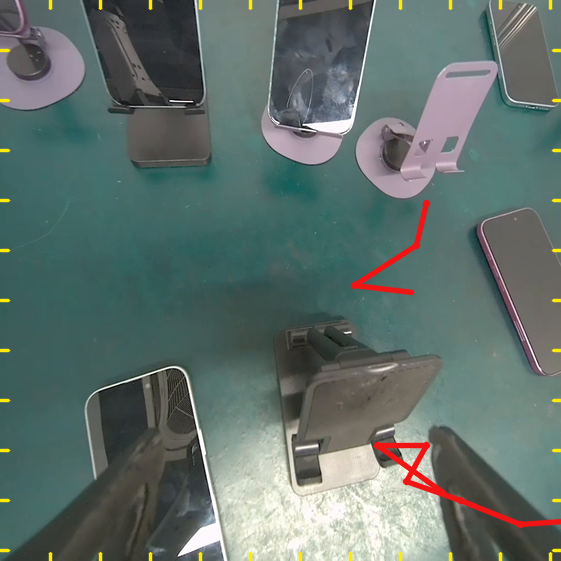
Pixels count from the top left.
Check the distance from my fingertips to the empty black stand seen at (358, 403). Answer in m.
From the end effector fingertips to the empty black stand seen at (358, 403) it is 0.077 m.
